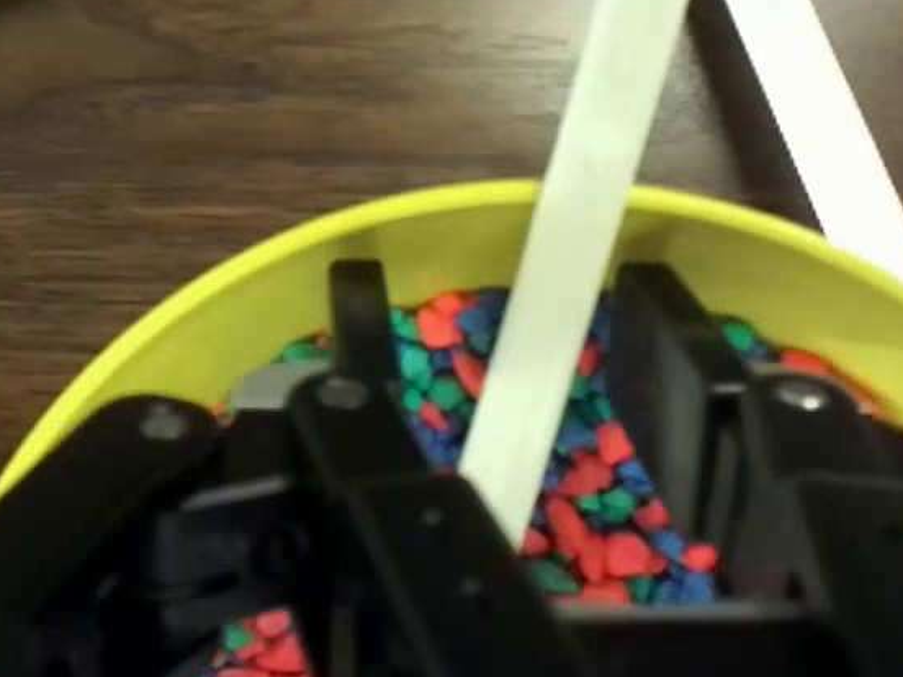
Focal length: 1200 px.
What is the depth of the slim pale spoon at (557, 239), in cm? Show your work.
Physical size ≈ 1.2 cm
Opposite edges: (527, 231), (613, 256)
Size in pixels = sqrt((613 - 527)^2 + (256 - 231)^2) = 90 px
Depth = focal length * physical size / size in pixels = 1200 * 1.2 / 90 = 16.0 cm
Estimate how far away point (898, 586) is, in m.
0.090
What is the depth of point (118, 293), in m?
0.234
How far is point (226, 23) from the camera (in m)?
0.235
